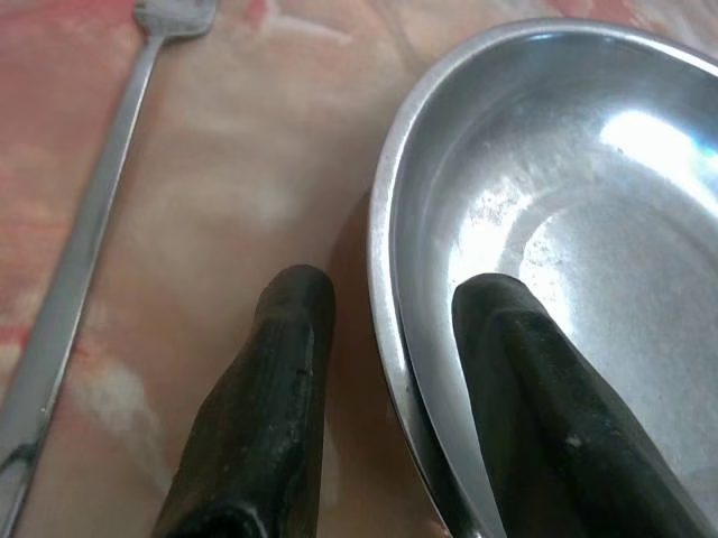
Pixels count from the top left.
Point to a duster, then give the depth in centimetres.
not in view
